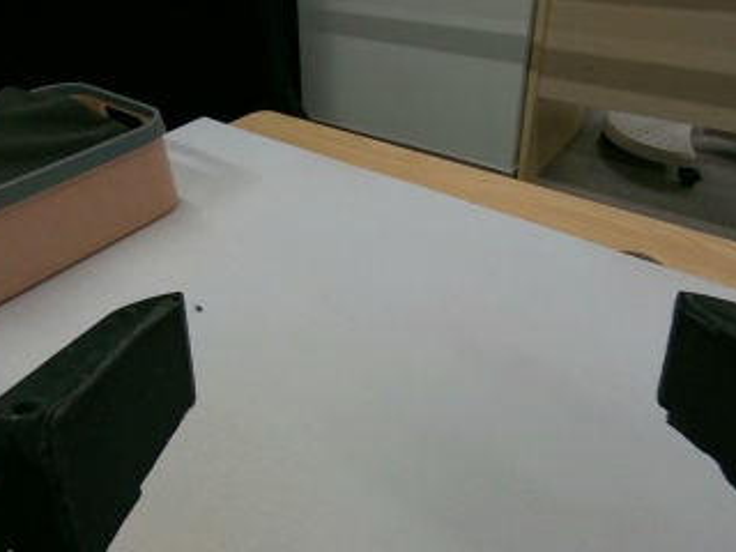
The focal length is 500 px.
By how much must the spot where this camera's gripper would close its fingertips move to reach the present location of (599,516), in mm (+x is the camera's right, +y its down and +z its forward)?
(100, 110, 126)

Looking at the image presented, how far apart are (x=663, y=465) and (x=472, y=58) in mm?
1402

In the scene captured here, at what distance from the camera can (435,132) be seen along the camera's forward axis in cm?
166.7

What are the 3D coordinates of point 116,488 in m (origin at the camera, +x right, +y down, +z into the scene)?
(-0.035, 0.030, 0.070)

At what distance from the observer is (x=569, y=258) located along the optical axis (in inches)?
15.34

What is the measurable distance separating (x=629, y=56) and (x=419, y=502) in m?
1.344

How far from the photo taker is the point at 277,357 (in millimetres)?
332

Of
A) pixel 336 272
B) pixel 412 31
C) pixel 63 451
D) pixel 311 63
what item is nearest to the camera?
pixel 63 451

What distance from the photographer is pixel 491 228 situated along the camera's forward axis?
1.404ft

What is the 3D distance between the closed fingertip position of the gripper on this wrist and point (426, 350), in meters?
0.221

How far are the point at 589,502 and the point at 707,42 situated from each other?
50.27 inches

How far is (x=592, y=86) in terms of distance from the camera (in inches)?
52.22

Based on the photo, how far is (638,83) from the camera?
125.3 cm

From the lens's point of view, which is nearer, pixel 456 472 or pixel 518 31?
pixel 456 472

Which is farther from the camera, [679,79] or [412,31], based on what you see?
[412,31]

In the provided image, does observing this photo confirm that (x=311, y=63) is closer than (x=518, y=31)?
No

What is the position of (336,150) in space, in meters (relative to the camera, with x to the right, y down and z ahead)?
(-0.037, -0.152, 0.609)

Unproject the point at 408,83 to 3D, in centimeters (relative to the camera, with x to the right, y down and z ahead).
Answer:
(13.2, -62.4, 161.7)

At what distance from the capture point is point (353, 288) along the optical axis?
0.381 m

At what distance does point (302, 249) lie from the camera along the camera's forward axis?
1.392 feet

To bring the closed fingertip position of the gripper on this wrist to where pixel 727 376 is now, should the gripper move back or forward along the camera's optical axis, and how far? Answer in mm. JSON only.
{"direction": "back", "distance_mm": 37}

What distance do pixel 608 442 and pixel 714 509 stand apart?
0.053m

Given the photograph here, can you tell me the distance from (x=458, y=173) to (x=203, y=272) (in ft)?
0.954

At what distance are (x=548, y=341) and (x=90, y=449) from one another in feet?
0.999

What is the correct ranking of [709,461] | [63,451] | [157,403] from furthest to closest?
[709,461]
[157,403]
[63,451]

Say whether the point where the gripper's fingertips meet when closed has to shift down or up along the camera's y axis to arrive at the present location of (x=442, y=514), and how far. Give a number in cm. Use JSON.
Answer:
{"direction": "down", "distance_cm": 11.1}

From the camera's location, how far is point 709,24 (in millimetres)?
1097
